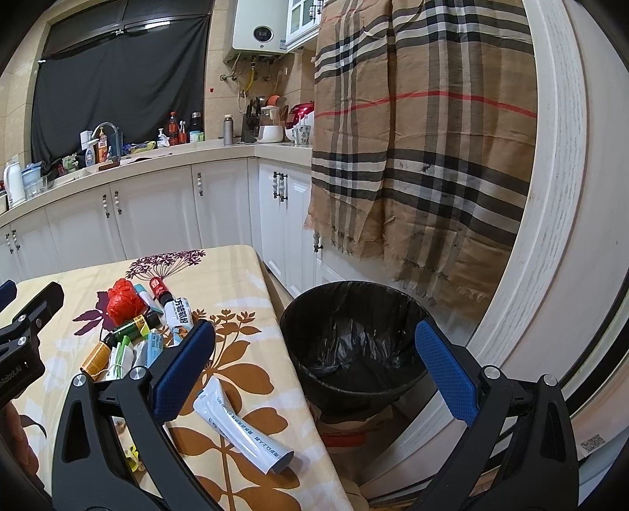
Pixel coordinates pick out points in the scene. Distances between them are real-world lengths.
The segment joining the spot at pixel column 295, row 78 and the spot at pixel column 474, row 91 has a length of 55.6 inches.
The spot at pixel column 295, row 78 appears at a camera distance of 49.9 inches.
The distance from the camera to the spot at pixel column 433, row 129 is 12.7 inches.
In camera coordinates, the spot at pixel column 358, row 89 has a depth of 16.6 inches.
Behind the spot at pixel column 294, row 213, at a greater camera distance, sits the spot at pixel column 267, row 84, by 18.8 inches.
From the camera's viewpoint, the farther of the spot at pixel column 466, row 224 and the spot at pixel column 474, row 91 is the spot at pixel column 466, row 224.
